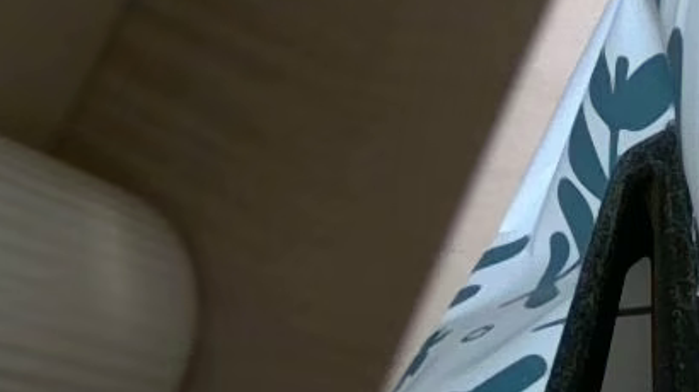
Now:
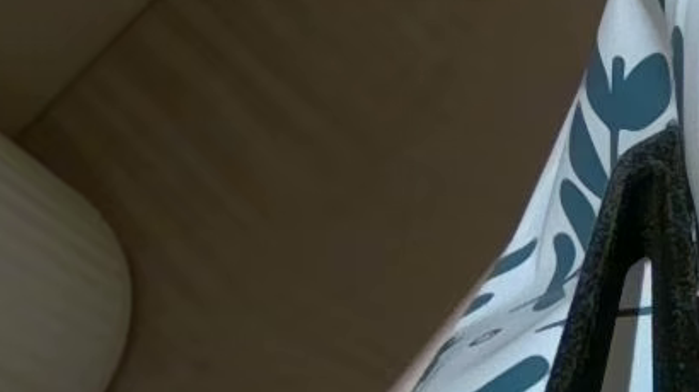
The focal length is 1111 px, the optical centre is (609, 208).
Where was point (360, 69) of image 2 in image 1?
[326, 7]
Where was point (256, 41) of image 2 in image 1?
[228, 12]
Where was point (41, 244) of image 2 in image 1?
[100, 229]
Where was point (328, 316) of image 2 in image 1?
[362, 225]
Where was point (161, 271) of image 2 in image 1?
[209, 233]
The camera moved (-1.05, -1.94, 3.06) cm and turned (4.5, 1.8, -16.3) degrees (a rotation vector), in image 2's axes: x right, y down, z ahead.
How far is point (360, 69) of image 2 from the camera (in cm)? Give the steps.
Match in image 1: (326, 7)
Lens distortion: small
Corrected for the turn = (326, 7) rotated by (-4.5, -1.8, 16.3) degrees = (349, 18)
Parallax in y = 18 - 69 = -51 px
Pixels from centre = 18 - 208 = -190 px
Depth = (focal length * move down - pixels from centre * move ahead) / parallax = (1111 * (-1.94) - (-190) * 3.06) / (-51) = (-2155.34 - (-581.4)) / (-51) = -1573.94 / (-51) = 30.9 cm
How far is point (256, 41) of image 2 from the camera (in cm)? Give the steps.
Match in image 1: (228, 12)
Lens distortion: small
Corrected for the turn = (228, 12) rotated by (-4.5, -1.8, 16.3) degrees = (253, -5)
Parallax in y = -5 - 41 = -46 px
Pixels from centre = -5 - 208 = -213 px
Depth = (focal length * move down - pixels from centre * move ahead) / parallax = (1111 * (-1.94) - (-213) * 3.06) / (-46) = (-2155.34 - (-651.78)) / (-46) = -1503.56 / (-46) = 32.7 cm
